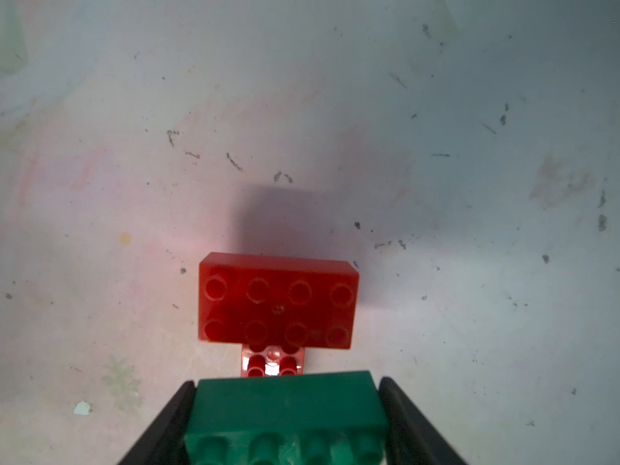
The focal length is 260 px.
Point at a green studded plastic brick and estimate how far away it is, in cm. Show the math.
Location: (307, 419)
Endpoints: (190, 418), (386, 418)
Size in the image = 386 - 190 = 196 px
Physical size ≈ 5.7 cm
Distance = focal length · physical size / size in the image = 260 · 5.7 / 196 = 7.6 cm
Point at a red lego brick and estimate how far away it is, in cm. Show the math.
Location: (271, 301)
Endpoints: (199, 296), (354, 307)
Size in the image = √((354 - 199)² + (307 - 296)²) = 155 px
Physical size ≈ 6.3 cm
Distance = focal length · physical size / size in the image = 260 · 6.3 / 155 = 10.6 cm
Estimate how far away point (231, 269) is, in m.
0.10
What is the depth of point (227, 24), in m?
0.12
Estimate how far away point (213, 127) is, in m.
0.13
